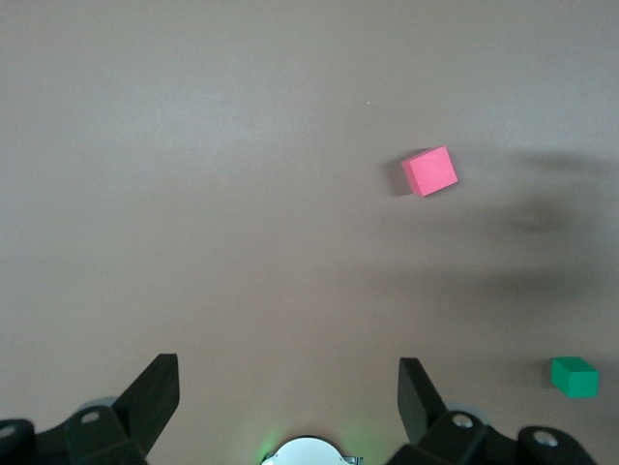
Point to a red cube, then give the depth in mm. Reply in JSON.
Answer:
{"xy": [430, 171], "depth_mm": 575}

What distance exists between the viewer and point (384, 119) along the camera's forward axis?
0.618 metres

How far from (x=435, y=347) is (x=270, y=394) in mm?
326

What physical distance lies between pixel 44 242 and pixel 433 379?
2.490 feet

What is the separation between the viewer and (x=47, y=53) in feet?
2.006

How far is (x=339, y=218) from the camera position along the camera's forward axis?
0.651m

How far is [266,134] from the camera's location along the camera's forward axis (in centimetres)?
62.7

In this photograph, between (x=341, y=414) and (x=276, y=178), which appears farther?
(x=341, y=414)

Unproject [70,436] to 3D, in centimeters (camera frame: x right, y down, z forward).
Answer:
(-6.3, 5.2, 9.7)

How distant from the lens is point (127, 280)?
0.682 meters

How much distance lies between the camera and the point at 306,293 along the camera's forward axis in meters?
0.678

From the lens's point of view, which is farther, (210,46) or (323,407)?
(323,407)

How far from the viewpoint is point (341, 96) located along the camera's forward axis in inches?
24.12

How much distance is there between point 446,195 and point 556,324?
31.8cm

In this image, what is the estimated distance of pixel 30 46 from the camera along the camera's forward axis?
610 millimetres

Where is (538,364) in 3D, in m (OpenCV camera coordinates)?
(0.421, 0.239, 0.693)

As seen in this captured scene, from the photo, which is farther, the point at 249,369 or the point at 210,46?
the point at 249,369

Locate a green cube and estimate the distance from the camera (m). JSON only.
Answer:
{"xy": [575, 376], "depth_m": 0.643}

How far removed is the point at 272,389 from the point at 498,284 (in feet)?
1.517
